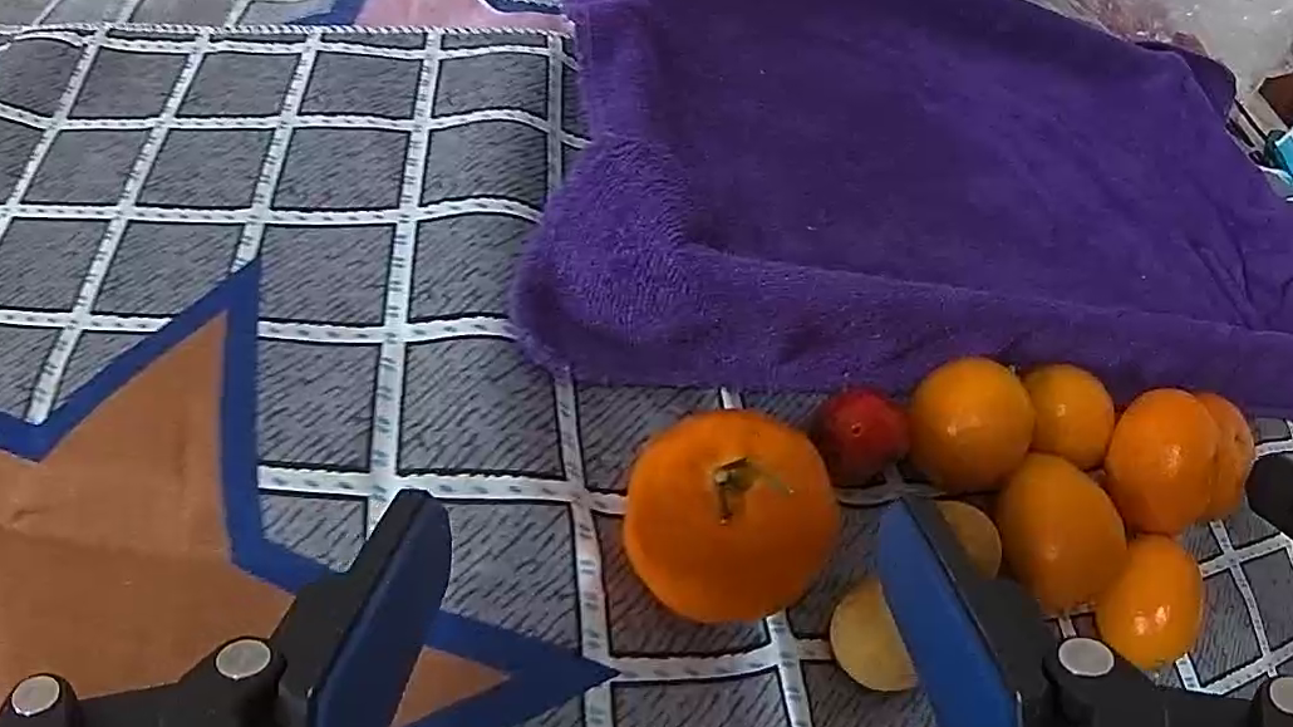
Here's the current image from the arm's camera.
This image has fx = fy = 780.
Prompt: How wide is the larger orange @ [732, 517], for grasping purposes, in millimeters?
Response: The breadth of the larger orange @ [732, 517] is about 41 mm.

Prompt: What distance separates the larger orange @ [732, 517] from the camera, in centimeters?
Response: The camera is separated from the larger orange @ [732, 517] by 13.3 cm.

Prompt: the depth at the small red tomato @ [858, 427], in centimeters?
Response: The camera is separated from the small red tomato @ [858, 427] by 17.1 cm.

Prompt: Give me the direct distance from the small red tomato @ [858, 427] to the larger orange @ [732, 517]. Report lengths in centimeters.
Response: The distance of the small red tomato @ [858, 427] from the larger orange @ [732, 517] is about 5.0 cm.

